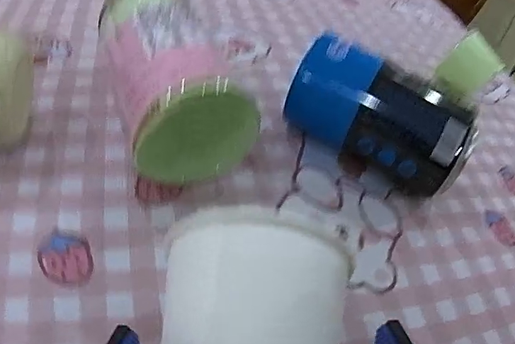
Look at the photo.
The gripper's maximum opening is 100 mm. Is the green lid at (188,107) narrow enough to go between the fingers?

Yes

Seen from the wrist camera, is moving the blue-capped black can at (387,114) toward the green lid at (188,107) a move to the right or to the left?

left

